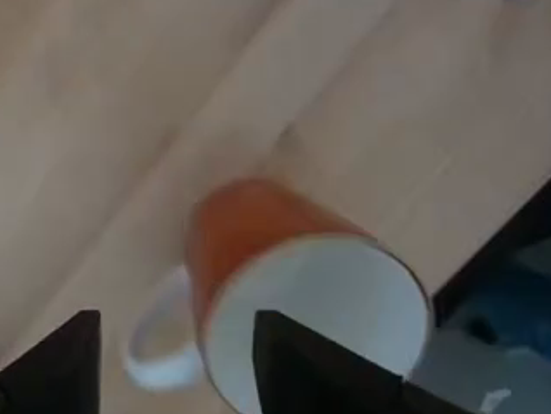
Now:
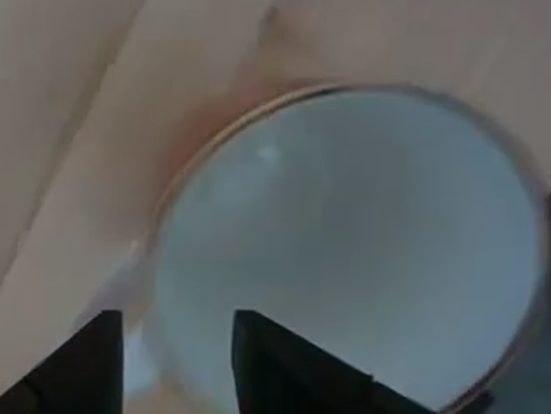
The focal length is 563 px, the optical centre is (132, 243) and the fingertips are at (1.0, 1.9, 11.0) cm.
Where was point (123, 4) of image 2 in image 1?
[189, 101]
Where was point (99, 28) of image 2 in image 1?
[169, 116]
